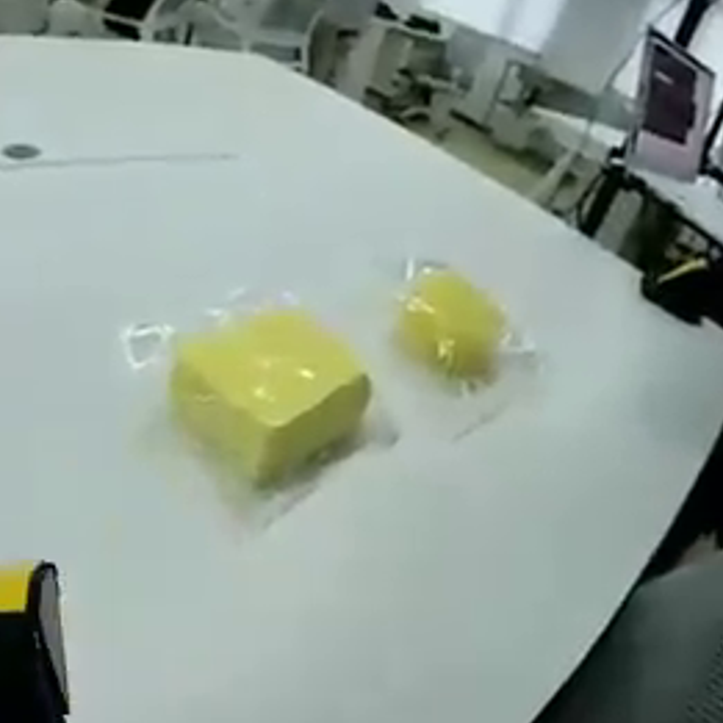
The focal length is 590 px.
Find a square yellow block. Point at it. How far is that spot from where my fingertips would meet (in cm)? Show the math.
Where the fingertips would meet: pixel (387, 521), depth ≈ 12.4 cm
Square yellow block: pixel (267, 389), depth ≈ 27.7 cm
Forward = object depth − fingertip depth = 27.7 − 12.4 = 15.3 cm
Right of the fingertips ≈ -6.1 cm
Down from the fingertips ≈ -0.5 cm
Straight-line distance = √(forward² + right² + down²) = √(15.3² + (-6.1)² + (-0.5)²) = 16.5 cm
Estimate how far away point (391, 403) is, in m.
0.370
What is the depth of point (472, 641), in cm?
23.6
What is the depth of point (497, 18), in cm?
483.0
